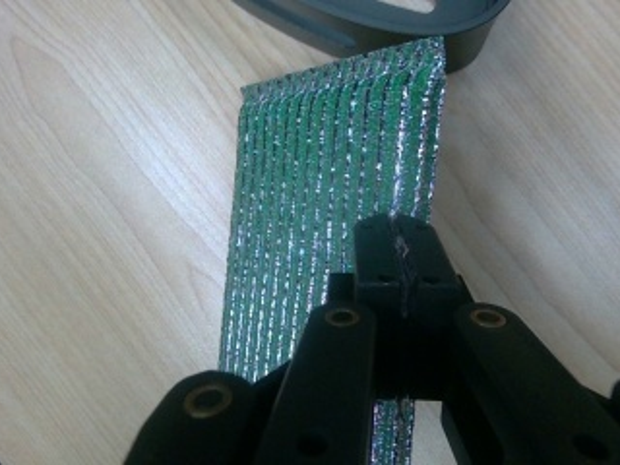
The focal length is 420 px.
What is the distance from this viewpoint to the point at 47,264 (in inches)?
7.88

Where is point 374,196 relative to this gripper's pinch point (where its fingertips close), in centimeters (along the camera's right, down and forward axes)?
(-0.1, -1.6, 0.5)

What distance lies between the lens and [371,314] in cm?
7.3

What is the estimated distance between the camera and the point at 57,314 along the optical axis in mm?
200

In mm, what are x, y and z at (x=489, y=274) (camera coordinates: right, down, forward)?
(75, 17, 169)

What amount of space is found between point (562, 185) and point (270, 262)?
0.122 m

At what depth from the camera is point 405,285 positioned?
80mm

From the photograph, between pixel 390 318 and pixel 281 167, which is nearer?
pixel 390 318

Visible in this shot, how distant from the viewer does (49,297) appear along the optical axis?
7.90 inches

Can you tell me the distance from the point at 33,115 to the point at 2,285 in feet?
0.258

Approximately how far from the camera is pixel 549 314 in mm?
166

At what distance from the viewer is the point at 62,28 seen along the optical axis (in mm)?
195

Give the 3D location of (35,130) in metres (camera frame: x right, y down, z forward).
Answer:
(-0.122, -0.046, 0.199)

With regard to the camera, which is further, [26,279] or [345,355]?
[26,279]

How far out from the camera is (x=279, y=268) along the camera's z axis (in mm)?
155

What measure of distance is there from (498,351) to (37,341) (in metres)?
0.210

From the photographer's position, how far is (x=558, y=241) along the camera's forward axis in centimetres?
16.4

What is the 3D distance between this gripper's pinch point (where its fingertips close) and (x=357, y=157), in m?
0.030

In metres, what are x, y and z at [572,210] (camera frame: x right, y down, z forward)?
(0.108, -0.009, 0.163)

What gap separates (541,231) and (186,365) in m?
0.163

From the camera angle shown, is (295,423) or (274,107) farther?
(274,107)

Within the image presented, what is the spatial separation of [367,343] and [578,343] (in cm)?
14.5

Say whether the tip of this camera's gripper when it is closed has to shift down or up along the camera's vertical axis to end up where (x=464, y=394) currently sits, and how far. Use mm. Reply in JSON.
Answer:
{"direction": "down", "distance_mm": 20}

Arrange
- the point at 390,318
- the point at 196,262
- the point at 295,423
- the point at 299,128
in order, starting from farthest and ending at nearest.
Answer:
1. the point at 196,262
2. the point at 299,128
3. the point at 390,318
4. the point at 295,423

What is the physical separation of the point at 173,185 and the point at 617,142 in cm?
18.7

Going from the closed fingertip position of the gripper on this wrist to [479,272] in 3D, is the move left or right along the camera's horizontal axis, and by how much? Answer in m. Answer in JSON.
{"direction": "right", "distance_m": 0.052}

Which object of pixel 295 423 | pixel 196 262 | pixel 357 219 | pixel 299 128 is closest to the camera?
pixel 295 423
